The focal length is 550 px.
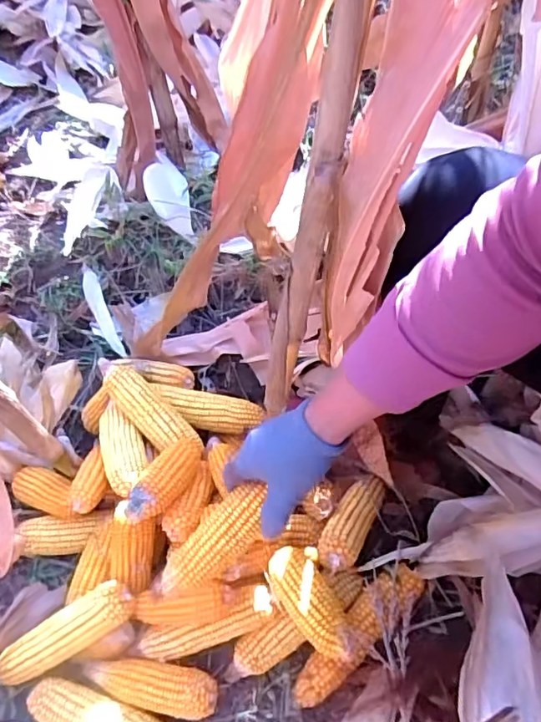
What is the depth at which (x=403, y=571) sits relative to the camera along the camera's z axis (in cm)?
63.9

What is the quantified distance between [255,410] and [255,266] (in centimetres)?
23.3

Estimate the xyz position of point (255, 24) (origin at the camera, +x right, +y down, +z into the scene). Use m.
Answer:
(-0.013, -0.280, 0.456)

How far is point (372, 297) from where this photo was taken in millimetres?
451

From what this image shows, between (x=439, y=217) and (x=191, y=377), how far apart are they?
48.4 centimetres

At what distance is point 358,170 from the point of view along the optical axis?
16.39 inches

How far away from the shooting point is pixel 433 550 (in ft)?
2.017

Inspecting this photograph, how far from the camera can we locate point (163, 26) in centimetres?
85.0

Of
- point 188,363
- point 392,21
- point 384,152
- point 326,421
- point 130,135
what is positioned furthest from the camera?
point 130,135

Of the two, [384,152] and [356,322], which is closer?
[384,152]

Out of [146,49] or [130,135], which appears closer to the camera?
[146,49]

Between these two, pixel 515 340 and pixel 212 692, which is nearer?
pixel 515 340

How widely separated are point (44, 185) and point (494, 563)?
1087 mm

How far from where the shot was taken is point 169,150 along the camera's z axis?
1.074 m

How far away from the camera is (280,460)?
0.489 m

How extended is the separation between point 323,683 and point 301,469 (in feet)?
0.978

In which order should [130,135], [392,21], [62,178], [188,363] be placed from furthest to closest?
[62,178] > [130,135] > [188,363] > [392,21]

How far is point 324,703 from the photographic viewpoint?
0.614 m

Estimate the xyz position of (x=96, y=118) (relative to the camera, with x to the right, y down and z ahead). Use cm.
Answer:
(-39.4, -54.9, 124.1)

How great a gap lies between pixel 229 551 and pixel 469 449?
13.05 inches

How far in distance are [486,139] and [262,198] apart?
1.116ft

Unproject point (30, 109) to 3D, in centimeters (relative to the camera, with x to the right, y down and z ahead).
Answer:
(-60.4, -63.4, 137.9)

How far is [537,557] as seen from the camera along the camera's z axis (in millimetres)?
612
